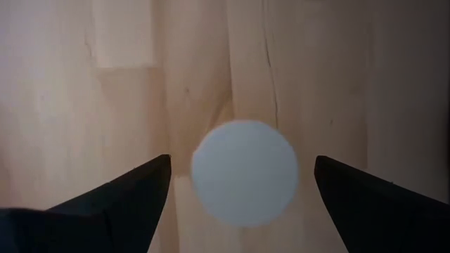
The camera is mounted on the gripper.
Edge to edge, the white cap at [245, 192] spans 45 mm.
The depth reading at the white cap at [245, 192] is 96 mm.
